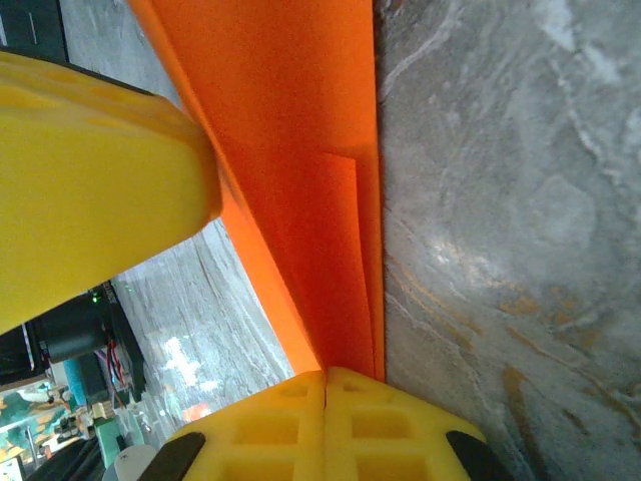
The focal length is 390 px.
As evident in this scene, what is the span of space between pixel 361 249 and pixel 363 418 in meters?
0.031

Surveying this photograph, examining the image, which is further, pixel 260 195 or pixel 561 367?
pixel 260 195

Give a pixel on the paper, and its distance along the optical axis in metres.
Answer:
(299,151), 0.079 metres

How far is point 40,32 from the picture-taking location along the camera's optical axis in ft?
1.060

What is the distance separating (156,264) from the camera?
22.8 cm

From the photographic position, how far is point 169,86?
0.496 feet

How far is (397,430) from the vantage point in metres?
0.071

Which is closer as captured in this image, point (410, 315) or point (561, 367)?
point (561, 367)

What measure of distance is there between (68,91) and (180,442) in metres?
0.064

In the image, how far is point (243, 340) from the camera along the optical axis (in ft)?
0.471

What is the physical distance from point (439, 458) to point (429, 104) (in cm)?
5.3

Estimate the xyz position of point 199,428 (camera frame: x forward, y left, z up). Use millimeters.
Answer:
(65, 21, -32)

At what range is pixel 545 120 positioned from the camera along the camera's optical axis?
0.048m

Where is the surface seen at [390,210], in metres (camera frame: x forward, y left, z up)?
(0.073, -0.013, 0.006)

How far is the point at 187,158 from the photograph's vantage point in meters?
0.063

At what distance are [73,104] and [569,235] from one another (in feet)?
0.244

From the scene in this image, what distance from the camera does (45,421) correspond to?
9.595 ft

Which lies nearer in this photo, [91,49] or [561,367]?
[561,367]
